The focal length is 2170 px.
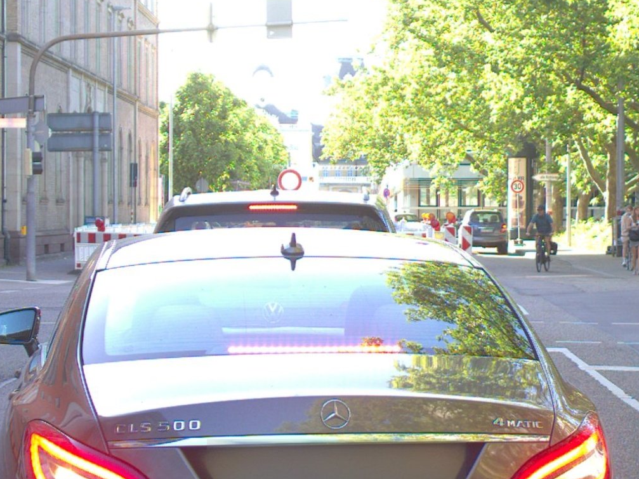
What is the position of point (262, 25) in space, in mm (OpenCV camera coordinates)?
(-1254, -4697, 47932)

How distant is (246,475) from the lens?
222 inches

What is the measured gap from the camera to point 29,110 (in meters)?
48.6

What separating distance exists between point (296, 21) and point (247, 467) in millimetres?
42479

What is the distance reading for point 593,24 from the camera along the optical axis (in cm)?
6572

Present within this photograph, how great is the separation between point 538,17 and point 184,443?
61179 mm

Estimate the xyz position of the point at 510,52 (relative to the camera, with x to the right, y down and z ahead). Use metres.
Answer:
(6.29, -6.12, 71.52)

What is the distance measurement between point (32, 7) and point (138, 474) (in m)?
52.1

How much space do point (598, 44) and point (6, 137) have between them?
20184mm

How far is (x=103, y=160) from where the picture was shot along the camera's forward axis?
230 feet

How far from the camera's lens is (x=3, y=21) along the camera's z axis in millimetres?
53163

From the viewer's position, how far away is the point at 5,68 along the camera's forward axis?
54138 millimetres

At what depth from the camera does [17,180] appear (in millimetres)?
56280

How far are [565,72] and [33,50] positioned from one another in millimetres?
18892

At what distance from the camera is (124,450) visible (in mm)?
5724

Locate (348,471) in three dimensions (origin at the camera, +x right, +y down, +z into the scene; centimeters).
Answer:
(8, 60, 570)

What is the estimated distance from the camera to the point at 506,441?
226 inches

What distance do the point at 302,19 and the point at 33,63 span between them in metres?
11.4
